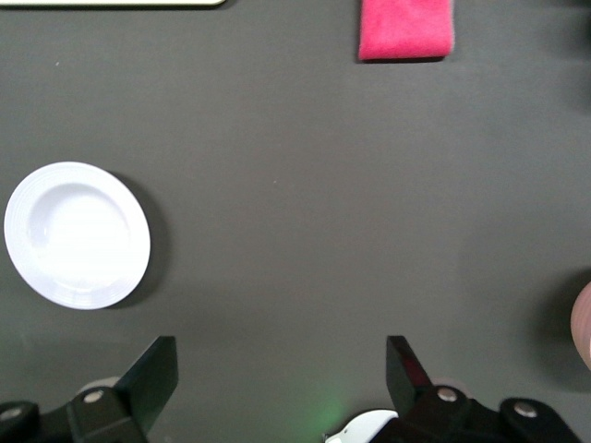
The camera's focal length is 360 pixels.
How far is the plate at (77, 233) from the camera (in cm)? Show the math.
Physical span ≈ 22.1 cm
Edges: (22, 181), (131, 290)
Span in pixels = √((131 - 22)² + (290 - 181)²) = 154 px
Distance from the camera = focal length · physical span / span in pixels = 360 · 22.1 / 154 = 51.7 cm
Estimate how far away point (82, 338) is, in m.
0.59
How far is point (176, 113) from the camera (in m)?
0.52
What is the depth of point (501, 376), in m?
0.55
